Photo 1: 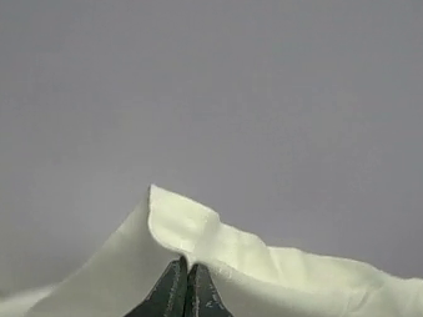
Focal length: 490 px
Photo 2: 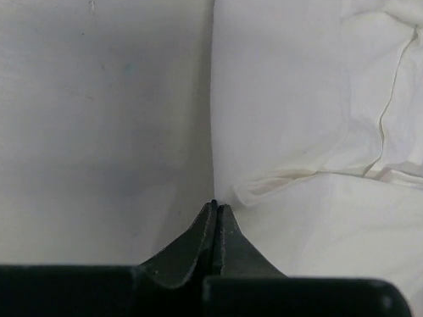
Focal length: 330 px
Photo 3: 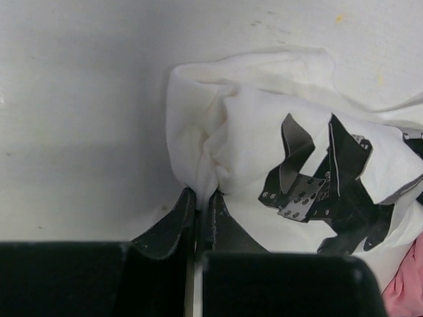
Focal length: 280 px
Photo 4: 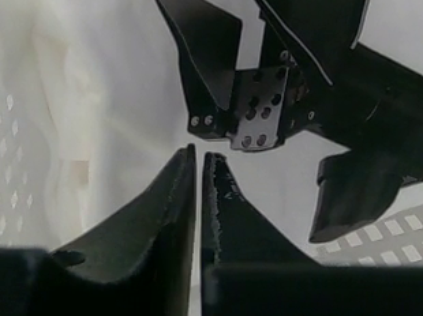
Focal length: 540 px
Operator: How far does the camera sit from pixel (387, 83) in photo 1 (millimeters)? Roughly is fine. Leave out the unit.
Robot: 547
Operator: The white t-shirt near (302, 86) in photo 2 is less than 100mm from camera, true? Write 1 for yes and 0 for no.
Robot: 0
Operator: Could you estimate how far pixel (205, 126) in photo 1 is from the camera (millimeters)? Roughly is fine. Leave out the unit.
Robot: 545
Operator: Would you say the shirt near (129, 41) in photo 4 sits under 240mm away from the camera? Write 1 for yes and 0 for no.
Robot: 1
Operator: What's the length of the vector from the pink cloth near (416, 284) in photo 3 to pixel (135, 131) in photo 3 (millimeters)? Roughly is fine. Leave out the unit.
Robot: 507
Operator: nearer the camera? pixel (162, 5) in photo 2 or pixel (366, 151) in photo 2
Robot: pixel (162, 5) in photo 2
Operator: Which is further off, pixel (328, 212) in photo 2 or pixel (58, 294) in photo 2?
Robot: pixel (328, 212) in photo 2
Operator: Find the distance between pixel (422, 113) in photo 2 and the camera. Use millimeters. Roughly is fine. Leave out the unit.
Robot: 269
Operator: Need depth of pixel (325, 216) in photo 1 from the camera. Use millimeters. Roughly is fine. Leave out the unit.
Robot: 656
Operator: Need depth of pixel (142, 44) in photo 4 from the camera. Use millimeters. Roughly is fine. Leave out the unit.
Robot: 165
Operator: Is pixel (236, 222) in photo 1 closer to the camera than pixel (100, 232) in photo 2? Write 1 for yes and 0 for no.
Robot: 0
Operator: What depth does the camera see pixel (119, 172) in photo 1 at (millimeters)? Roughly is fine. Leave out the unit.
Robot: 566
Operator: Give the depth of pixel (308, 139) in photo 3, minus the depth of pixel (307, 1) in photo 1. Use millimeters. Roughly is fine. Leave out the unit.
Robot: -327
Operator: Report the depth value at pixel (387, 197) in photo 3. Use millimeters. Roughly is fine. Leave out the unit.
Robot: 199
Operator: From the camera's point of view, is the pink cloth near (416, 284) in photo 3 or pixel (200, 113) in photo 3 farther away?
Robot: pink cloth near (416, 284) in photo 3
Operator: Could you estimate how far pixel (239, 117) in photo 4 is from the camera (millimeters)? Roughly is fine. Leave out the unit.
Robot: 181
